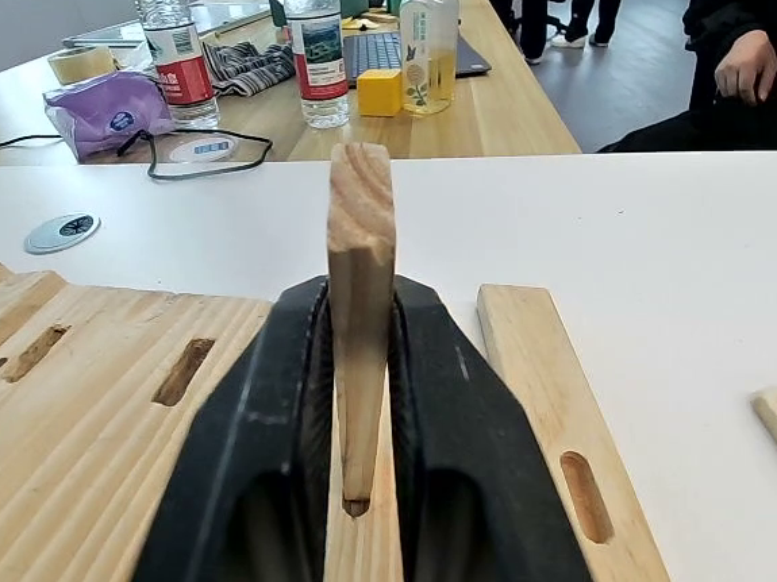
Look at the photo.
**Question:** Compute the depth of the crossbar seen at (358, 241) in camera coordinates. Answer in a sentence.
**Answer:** Relative to the camera, the crossbar seen at (358, 241) sits at a depth of 7.3 centimetres.

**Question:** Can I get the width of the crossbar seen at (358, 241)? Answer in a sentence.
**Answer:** The breadth of the crossbar seen at (358, 241) is about 1.1 centimetres.

